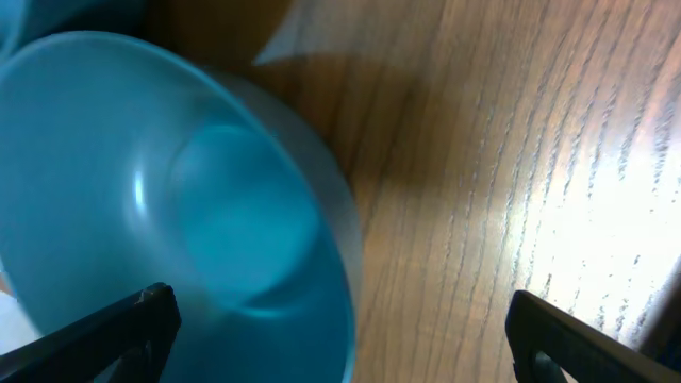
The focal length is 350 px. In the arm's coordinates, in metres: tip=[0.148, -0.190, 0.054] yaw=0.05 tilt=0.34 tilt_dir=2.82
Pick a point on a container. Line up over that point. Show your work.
Container: at (176, 187)
Going straight down, the gripper lands at: (383, 226)
Offset right in the picture ≈ -0.114 m
Offset up in the picture ≈ 0.007 m
Picture right, in the arm's axes = (cos(yaw), sin(yaw)) = (cos(0.05), sin(0.05)) = (0.999, 0.050)
Picture up, in the arm's axes = (-sin(yaw), cos(yaw)) = (-0.050, 0.999)
Move = offset right × picture right + offset up × picture up = -0.114 × (0.999, 0.050) + 0.007 × (-0.050, 0.999) = (-0.114, 0.001) m
Target = tip + move = (0.148, -0.190) + (-0.114, 0.001) = (0.034, -0.189) m
Length of the move = √((-0.114)² + 0.001²) = 0.114 m
Lined up before the move (within 0.02 m)? 0.114 ≥ 0.02, so no
